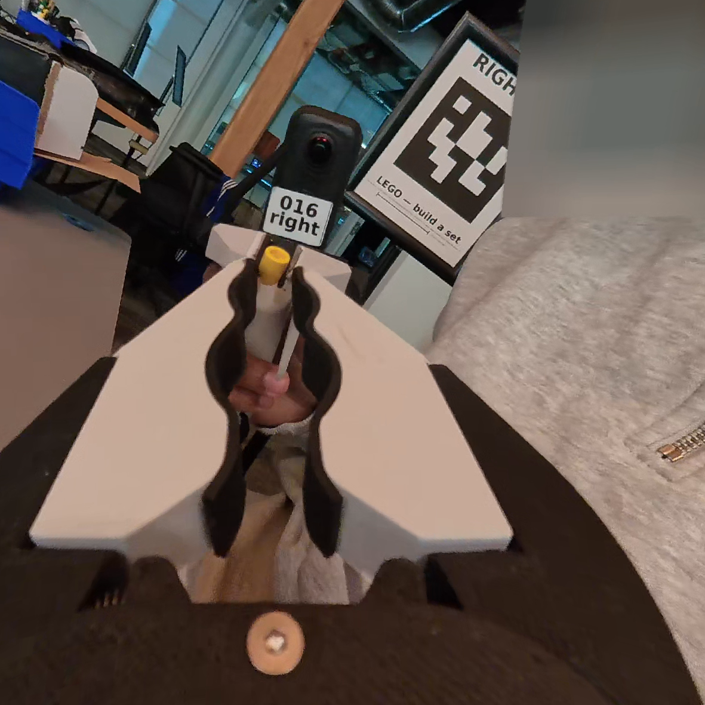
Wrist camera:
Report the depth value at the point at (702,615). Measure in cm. 16.9 centimeters
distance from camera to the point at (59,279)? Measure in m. 0.354 meters
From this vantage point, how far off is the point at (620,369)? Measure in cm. 24.3 centimeters
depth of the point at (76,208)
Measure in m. 0.539 meters
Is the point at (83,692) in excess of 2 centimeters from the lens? yes
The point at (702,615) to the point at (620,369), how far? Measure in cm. 10.5 centimeters
